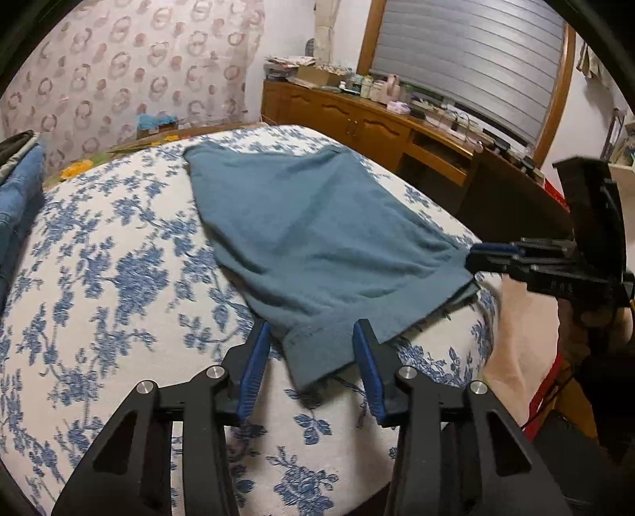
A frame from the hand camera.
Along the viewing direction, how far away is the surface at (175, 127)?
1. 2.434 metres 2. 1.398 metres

2

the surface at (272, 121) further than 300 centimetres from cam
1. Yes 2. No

2

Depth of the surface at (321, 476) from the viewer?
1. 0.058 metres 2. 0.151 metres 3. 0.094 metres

3

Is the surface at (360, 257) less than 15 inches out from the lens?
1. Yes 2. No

1

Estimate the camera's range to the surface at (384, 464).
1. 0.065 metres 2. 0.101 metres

2

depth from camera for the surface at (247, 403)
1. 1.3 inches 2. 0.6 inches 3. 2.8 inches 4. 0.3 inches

3

